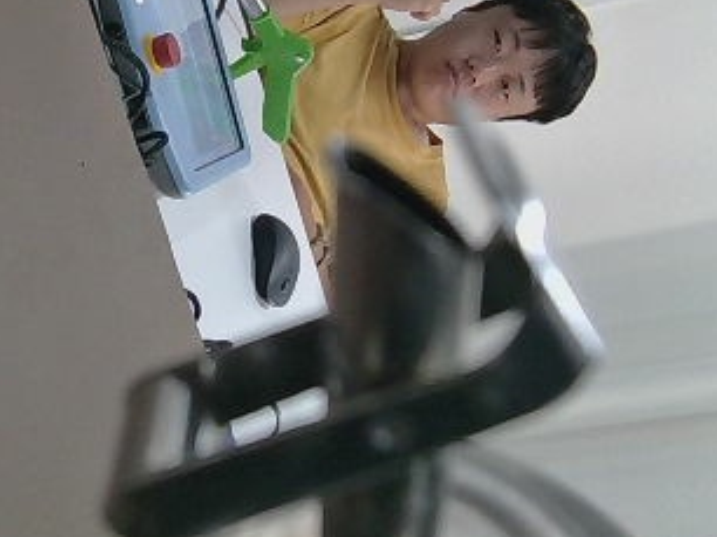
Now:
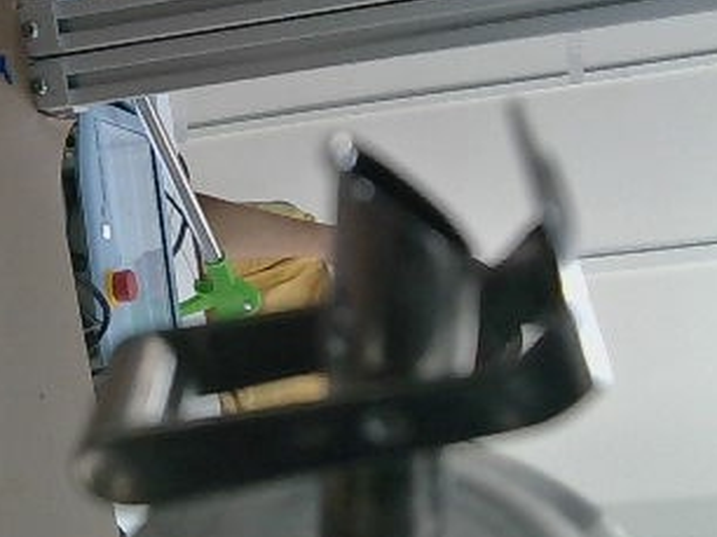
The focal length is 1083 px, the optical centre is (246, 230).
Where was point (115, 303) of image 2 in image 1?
[157, 69]
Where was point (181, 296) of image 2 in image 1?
[230, 58]
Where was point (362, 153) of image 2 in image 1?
moved
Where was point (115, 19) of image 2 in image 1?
out of view
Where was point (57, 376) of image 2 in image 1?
[95, 143]
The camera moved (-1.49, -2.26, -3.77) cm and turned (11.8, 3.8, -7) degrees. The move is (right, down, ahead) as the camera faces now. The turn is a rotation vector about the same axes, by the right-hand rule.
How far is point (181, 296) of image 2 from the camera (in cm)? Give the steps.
Match in image 1: (230, 58)
Lens distortion: small
Without the rotation = (230, 58) rotated by (-11.8, -3.8, 7) degrees = (166, 277)
Parallax in y = 277 - 296 = -19 px
Pixels from centre = 277 - 230 = 47 px
Depth = (focal length * move down - pixels from centre * move ahead) / parallax = (1083 * (-2.26) - 47 * (-3.77)) / (-19) = (-2447.58 - (-177.19)) / (-19) = -2270.39 / (-19) = 119.5 cm
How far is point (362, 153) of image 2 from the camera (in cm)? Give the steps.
Match in image 1: it moved, so can't triangulate
Estimated depth ~ 16.1 cm
